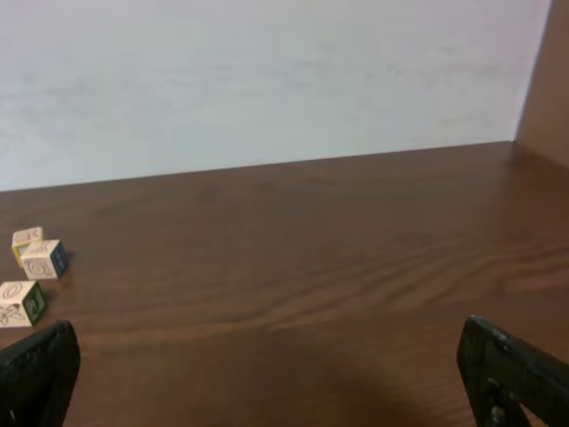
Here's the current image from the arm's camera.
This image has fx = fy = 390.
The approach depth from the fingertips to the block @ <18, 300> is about 19.1 cm.
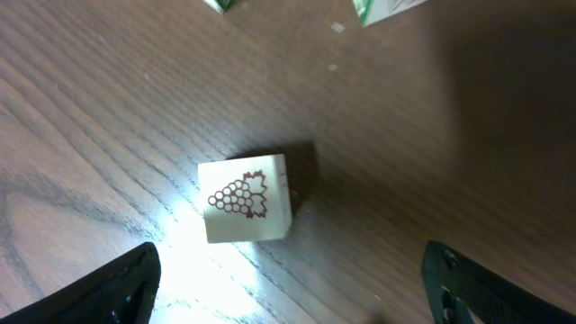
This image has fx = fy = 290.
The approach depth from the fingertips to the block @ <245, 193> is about 1.9 cm.
